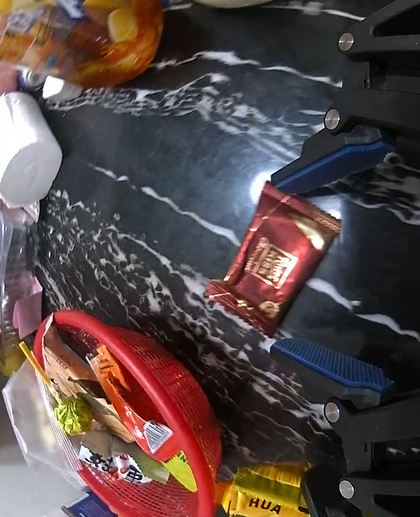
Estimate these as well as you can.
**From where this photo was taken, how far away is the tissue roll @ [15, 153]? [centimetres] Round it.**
19

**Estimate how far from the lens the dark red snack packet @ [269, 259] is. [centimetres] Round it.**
13

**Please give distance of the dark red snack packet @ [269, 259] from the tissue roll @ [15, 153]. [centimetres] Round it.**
23

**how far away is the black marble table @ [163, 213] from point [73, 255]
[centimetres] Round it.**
11

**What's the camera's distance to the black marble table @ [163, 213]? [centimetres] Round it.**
18

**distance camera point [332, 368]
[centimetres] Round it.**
8

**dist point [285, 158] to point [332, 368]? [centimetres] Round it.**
10

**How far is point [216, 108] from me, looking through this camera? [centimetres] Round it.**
15

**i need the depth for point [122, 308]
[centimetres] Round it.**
20

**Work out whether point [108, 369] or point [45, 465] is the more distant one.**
point [45, 465]

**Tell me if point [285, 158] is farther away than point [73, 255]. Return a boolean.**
False

